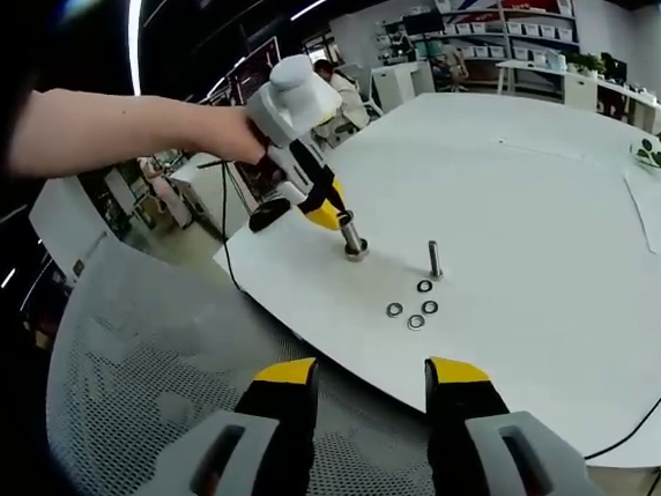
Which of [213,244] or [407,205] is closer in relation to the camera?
[407,205]

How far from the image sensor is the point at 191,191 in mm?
1920

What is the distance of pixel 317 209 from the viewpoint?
27.6 cm

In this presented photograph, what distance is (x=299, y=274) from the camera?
386 millimetres

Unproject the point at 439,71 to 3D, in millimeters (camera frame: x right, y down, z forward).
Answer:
(1788, -3161, 3150)

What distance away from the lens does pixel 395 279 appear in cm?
30.7

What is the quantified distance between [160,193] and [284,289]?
387.1 cm

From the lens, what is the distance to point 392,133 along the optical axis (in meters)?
0.679

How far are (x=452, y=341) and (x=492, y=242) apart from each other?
6.12 inches

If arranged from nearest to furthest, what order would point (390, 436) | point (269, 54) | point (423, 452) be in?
point (423, 452) < point (390, 436) < point (269, 54)

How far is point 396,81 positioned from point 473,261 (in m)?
3.712

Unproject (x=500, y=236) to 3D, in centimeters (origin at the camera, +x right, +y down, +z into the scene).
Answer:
(23.5, -1.8, 28.1)

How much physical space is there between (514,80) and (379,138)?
16.506 ft

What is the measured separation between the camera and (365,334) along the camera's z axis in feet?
0.883

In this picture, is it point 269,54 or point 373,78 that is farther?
point 373,78

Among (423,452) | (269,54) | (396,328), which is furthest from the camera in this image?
(269,54)

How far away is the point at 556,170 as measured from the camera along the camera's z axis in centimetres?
31.4

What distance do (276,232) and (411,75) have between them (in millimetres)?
4176

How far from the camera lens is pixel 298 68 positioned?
167 mm

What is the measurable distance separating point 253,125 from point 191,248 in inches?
119.32

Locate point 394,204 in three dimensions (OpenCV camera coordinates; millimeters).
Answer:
(113, -79, 421)

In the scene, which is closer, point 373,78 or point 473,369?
point 473,369

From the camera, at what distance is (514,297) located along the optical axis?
0.708ft
